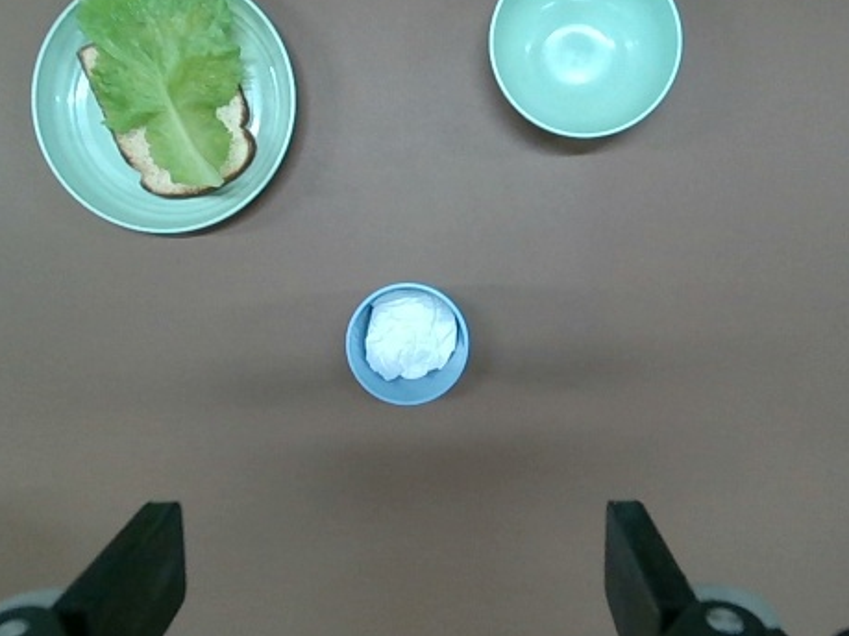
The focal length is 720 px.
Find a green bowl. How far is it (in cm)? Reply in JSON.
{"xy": [587, 30], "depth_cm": 54.0}
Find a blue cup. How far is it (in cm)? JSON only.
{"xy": [396, 391], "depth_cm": 52.0}
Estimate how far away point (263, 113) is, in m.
0.551
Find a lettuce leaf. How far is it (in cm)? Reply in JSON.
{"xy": [159, 30], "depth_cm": 52.8}
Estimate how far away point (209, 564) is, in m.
0.572
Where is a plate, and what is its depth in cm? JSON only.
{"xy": [76, 145], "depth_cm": 54.7}
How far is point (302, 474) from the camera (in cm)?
56.8
